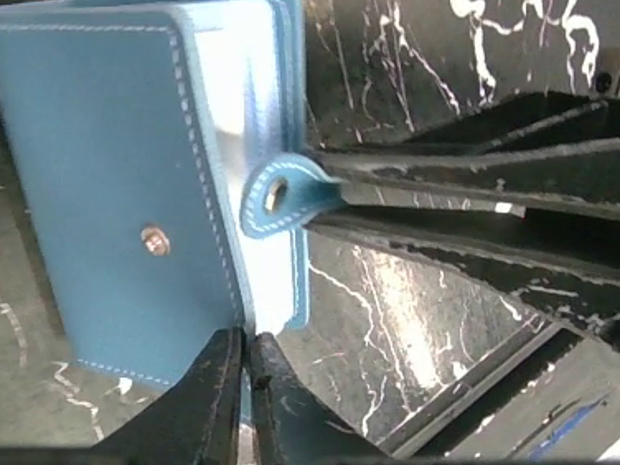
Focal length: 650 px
Input: What's the camera depth reading for the surface at (x=271, y=208) (cm)?
Output: 15.5
Input: In the actual world, the surface at (x=441, y=136) is how far from the surface at (x=482, y=127) (cm)?
Output: 1.1
Input: If I'm looking through this camera, how far away is the surface at (x=533, y=365) (cm)?
Output: 36.4
Input: 14cm: is the surface at (x=441, y=136) farther than that from the camera? True or false?
Output: True.
Input: Give me the range from the camera to the surface at (x=119, y=348). (in cm)
Output: 17.9
Input: I need to know: is the surface at (x=213, y=142) over 6cm from the camera? True or false?
Output: True.
Input: Does the surface at (x=132, y=436) sit beyond the 4cm mark from the camera? True or false?
Output: True.
